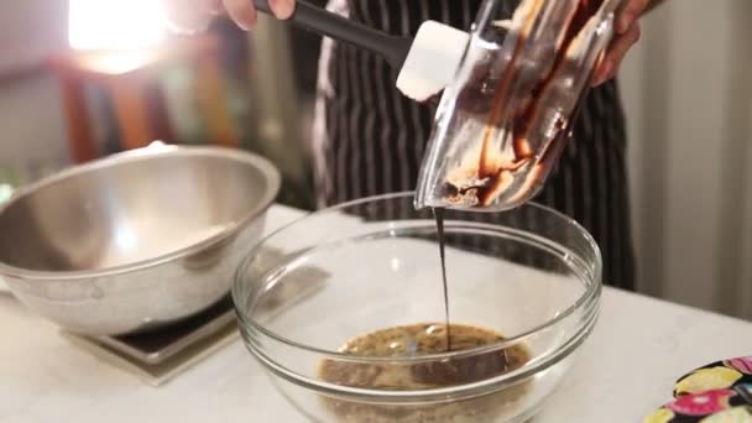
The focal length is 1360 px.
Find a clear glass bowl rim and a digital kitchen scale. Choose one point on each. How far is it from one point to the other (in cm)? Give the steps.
Clear glass bowl rim: pixel (502, 344), depth ≈ 87.1 cm
Digital kitchen scale: pixel (166, 344), depth ≈ 106.4 cm
Offset in the image plane ≈ 24.6 cm
Depth offset = 106.4 − 87.1 = 19.3 cm
Total distance = √(offset in the image plane² + depth offset²) = √(24.6² + 19.3²) = 31.3 cm
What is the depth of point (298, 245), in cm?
112.8
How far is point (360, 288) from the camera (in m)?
1.122
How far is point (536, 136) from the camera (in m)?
0.881
